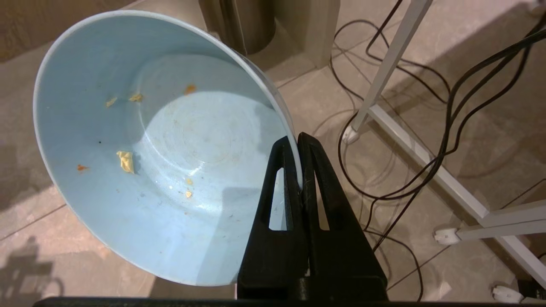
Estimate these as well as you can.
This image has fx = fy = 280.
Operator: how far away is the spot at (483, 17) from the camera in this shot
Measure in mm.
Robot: 902 mm
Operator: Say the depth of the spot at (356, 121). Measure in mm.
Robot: 698 mm
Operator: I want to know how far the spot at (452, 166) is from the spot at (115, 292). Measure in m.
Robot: 0.924 m
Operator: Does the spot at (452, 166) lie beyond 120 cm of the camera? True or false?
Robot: false
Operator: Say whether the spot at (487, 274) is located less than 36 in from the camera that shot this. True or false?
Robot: true
